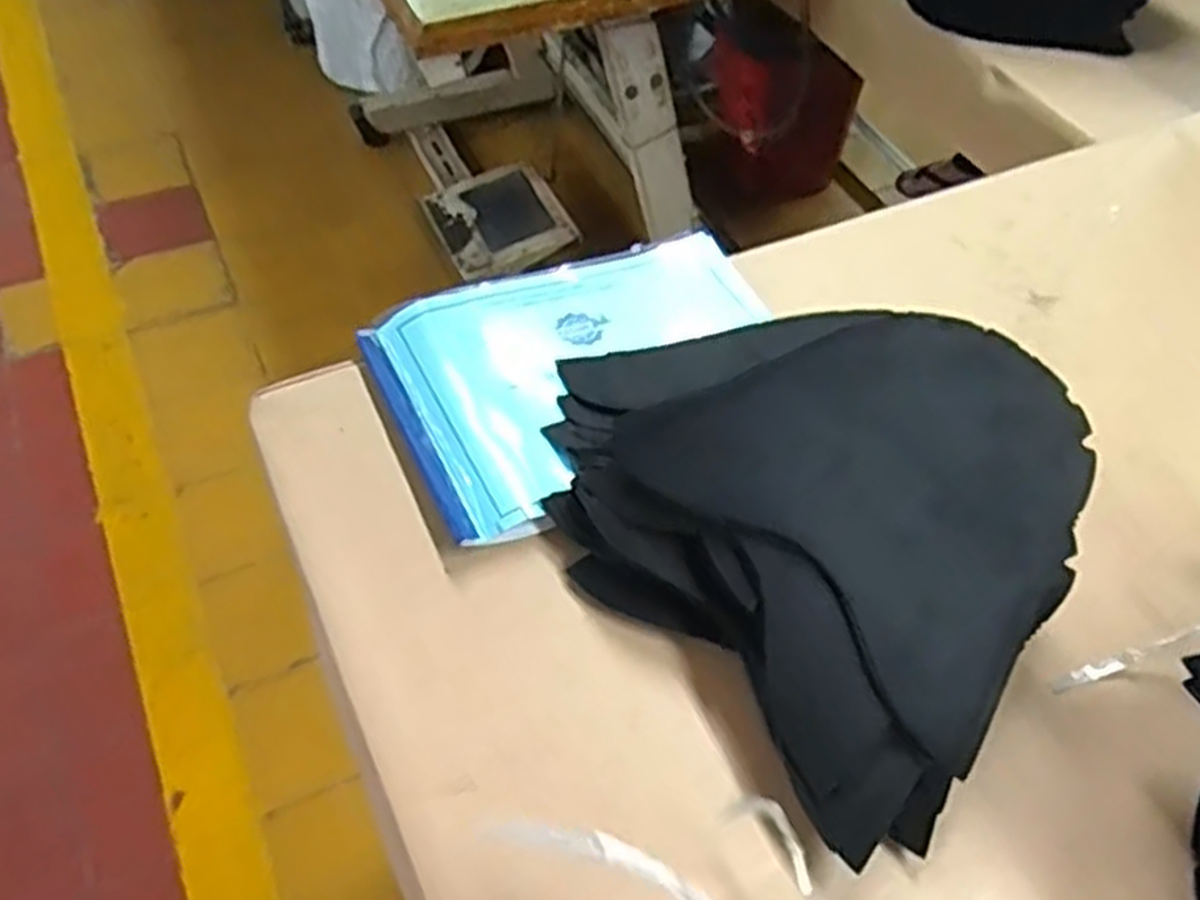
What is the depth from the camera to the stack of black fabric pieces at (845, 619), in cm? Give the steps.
Edges: (855, 311), (855, 874)
Actual span parallel to the image plane ~ 35.1 cm
Span in pixels = 874 - 311 = 563 px
Focal length ~ 960 px
Distance = focal length * actual span / span in pixels = 960 * 35.1 / 563 = 59.9 cm
